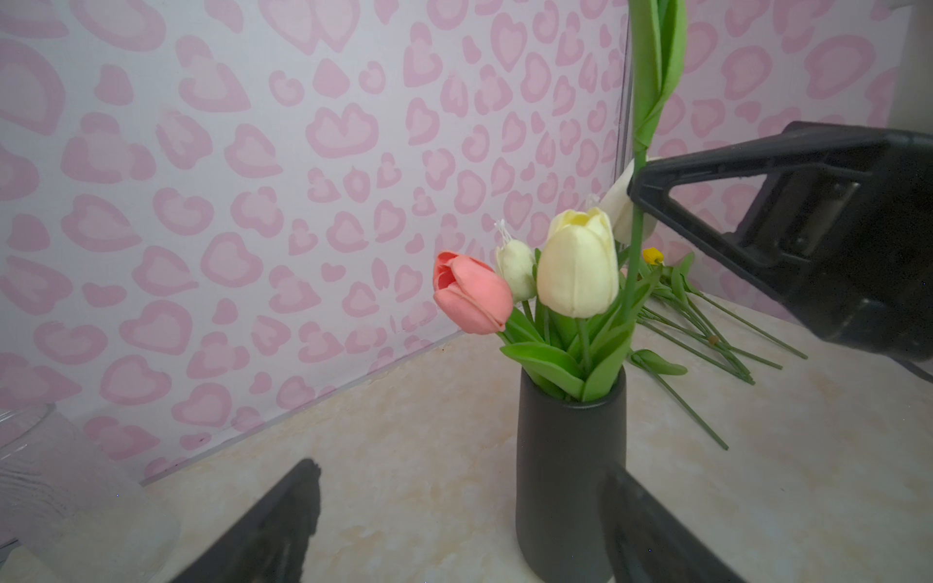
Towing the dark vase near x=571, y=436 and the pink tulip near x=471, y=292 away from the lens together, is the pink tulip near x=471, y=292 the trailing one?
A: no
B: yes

B

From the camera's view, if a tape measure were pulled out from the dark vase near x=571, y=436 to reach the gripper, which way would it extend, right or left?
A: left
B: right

A

